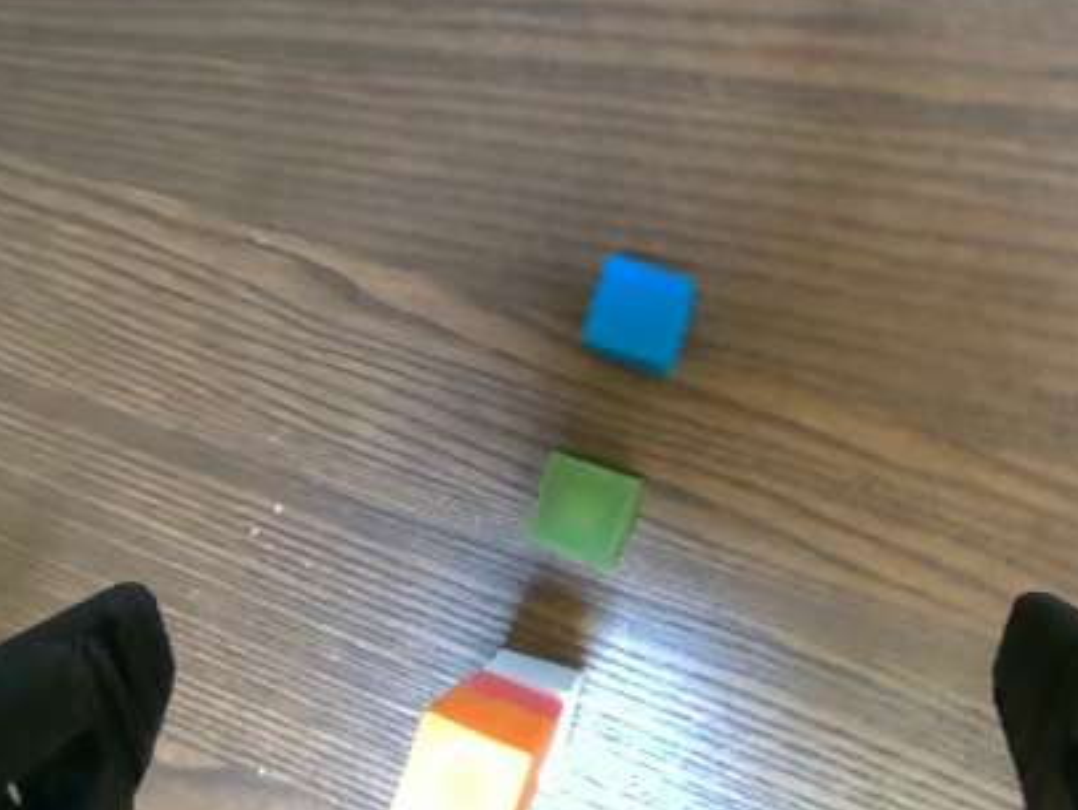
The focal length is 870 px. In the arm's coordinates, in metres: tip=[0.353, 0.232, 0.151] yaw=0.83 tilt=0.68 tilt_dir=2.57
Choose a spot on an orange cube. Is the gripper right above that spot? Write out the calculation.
Orange cube: at (497, 729)
Going straight down, the gripper lands at: (654, 565)
Gap right in the image ≈ -0.031 m
Gap up in the image ≈ -0.034 m
Image right, in the arm's axes = (cos(yaw), sin(yaw)) = (cos(0.83), sin(0.83)) = (0.675, 0.738)
Image up, in the arm's axes = (-sin(yaw), cos(yaw)) = (-0.738, 0.675)
Move = gap right · image right + gap up · image up = -0.031 · (0.675, 0.738) + (-0.034) · (-0.738, 0.675) = (0.004, -0.046) m
Goal = tip + move = (0.353, 0.232) + (0.004, -0.046) = (0.357, 0.186) m
Distance to move = √(0.004² + (-0.046)²) = 0.046 m
Lined up (within 0.02 m)? 0.046 ≥ 0.02, so no
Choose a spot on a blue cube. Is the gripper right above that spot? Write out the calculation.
Blue cube: at (638, 314)
Going straight down, the gripper lands at: (654, 565)
Gap right in the image ≈ -0.003 m
Gap up in the image ≈ 0.070 m
Image right, in the arm's axes = (cos(yaw), sin(yaw)) = (cos(0.83), sin(0.83)) = (0.675, 0.738)
Image up, in the arm's axes = (-sin(yaw), cos(yaw)) = (-0.738, 0.675)
Move = gap right · image right + gap up · image up = -0.003 · (0.675, 0.738) + 0.070 · (-0.738, 0.675) = (-0.054, 0.045) m
Goal = tip + move = (0.353, 0.232) + (-0.054, 0.045) = (0.299, 0.277) m
Distance to move = √((-0.054)² + 0.045²) = 0.070 m
Lined up (within 0.02 m)? 0.070 ≥ 0.02, so no
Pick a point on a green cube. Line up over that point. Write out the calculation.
Green cube: at (588, 511)
Going straight down, the gripper lands at: (654, 565)
Gap right in the image ≈ -0.017 m
Gap up in the image ≈ 0.016 m
Image right, in the arm's axes = (cos(yaw), sin(yaw)) = (cos(0.83), sin(0.83)) = (0.675, 0.738)
Image up, in the arm's axes = (-sin(yaw), cos(yaw)) = (-0.738, 0.675)
Move = gap right · image right + gap up · image up = -0.017 · (0.675, 0.738) + 0.016 · (-0.738, 0.675) = (-0.023, -0.002) m
Goal = tip + move = (0.353, 0.232) + (-0.023, -0.002) = (0.330, 0.230) m
Distance to move = √((-0.023)² + (-0.002)²) = 0.023 m
Lined up to begin with (within 0.02 m)? 0.023 ≥ 0.02, so no
